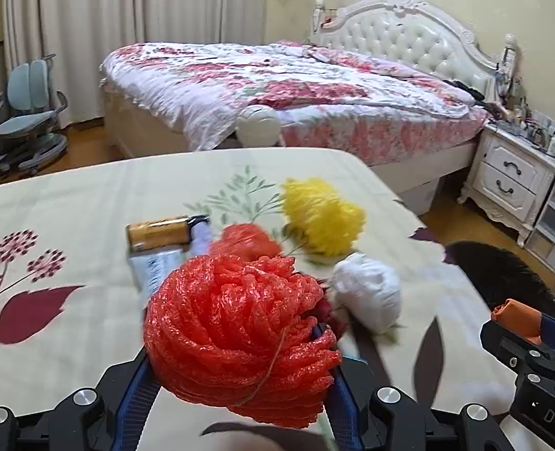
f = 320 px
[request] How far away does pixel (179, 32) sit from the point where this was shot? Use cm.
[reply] ~244.2 centimeters
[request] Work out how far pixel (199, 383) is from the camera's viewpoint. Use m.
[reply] ~0.078 meters
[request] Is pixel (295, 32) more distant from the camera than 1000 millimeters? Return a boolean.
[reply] true
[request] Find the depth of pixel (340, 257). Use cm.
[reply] ~27.2 centimeters
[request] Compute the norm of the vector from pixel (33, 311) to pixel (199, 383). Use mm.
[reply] ~195 millimeters
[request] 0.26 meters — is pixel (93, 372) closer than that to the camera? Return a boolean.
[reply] true
